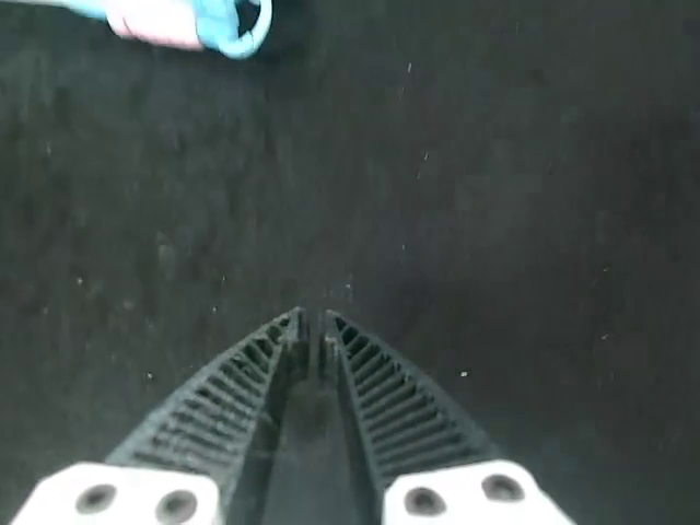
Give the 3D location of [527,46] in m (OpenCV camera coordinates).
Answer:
(0.065, -0.074, 0.175)

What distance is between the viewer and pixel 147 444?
86mm

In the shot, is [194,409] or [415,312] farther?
[415,312]

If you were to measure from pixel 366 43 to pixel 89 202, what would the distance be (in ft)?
0.369

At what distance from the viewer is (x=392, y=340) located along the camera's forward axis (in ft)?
0.552

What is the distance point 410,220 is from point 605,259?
0.221 ft

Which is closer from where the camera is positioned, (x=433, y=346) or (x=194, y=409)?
(x=194, y=409)

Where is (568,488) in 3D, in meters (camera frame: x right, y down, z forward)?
(0.074, 0.076, 0.163)

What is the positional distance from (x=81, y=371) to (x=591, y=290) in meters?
0.175

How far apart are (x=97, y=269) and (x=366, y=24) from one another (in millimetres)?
127

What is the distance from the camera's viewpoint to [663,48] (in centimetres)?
17.4

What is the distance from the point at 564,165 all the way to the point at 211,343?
13.6cm

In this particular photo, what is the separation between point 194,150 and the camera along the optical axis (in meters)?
0.174

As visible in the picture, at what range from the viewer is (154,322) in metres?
0.169

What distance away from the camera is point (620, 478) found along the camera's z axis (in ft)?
0.535

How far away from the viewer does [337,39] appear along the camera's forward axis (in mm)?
176

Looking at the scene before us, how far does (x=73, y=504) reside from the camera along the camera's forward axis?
0.071 m

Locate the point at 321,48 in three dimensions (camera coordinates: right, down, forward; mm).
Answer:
(-8, -74, 176)

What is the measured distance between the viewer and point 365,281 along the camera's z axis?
17.0 cm

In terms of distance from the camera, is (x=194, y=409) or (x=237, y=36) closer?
(x=194, y=409)

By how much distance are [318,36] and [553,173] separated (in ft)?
0.314
